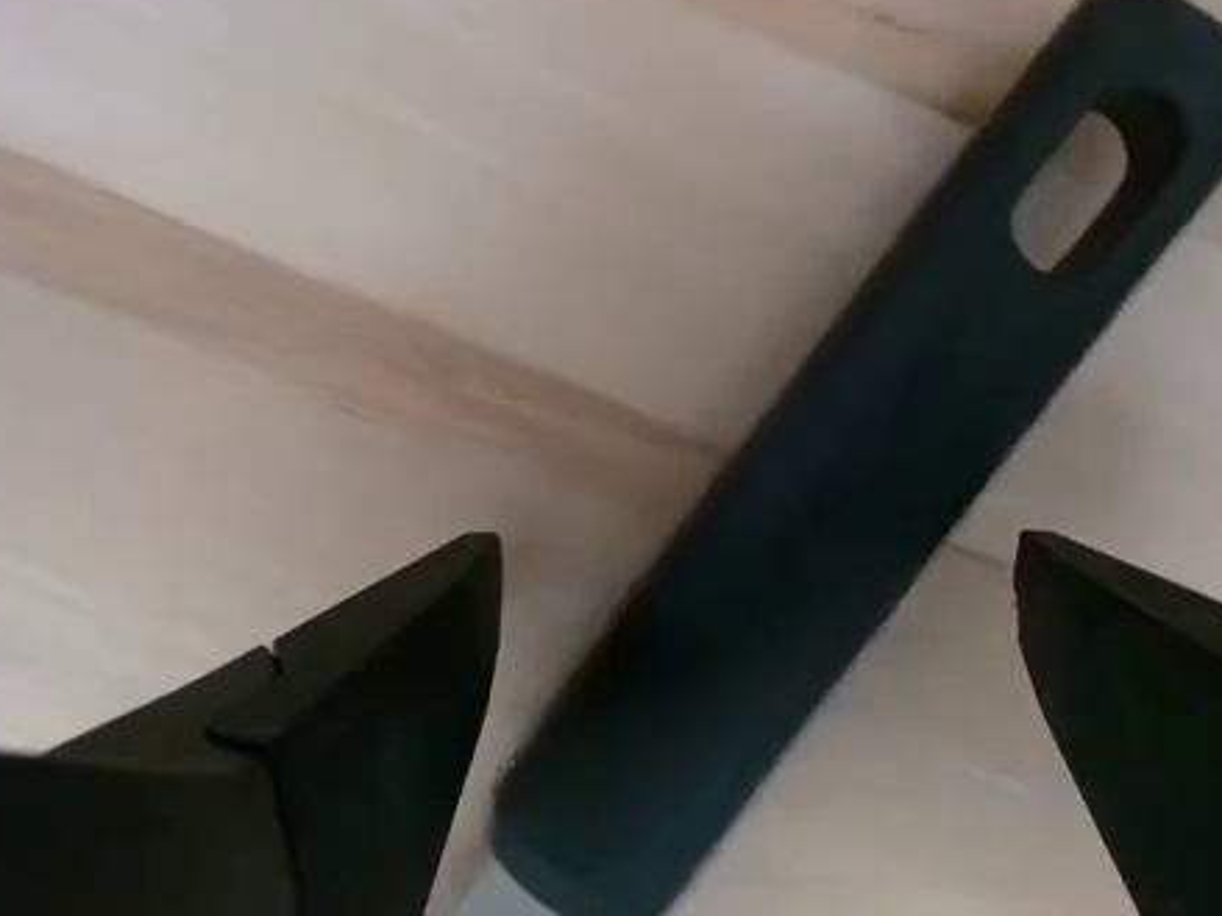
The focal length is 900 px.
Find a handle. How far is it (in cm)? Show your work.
Pixel: (961, 335)
Opposite edges: (785, 390), (956, 520)
Span in the image = sqrt((956 - 785)^2 + (520 - 390)^2) = 215 px
Actual span ≈ 2.3 cm
Depth = focal length * actual span / span in the image = 900 * 2.3 / 215 = 9.6 cm
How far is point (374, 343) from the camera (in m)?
0.110
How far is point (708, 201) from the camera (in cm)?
10.6
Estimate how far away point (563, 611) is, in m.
0.116
